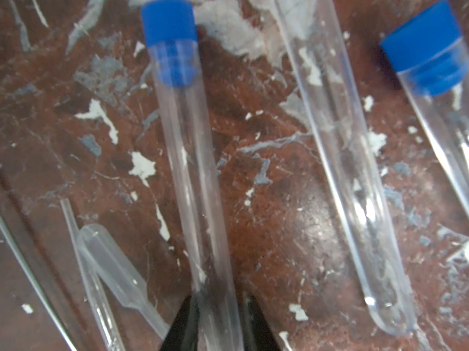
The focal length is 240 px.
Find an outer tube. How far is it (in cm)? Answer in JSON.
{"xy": [167, 14], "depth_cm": 7.3}
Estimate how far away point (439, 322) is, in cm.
9.4
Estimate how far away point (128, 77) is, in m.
0.085
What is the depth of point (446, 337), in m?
0.094
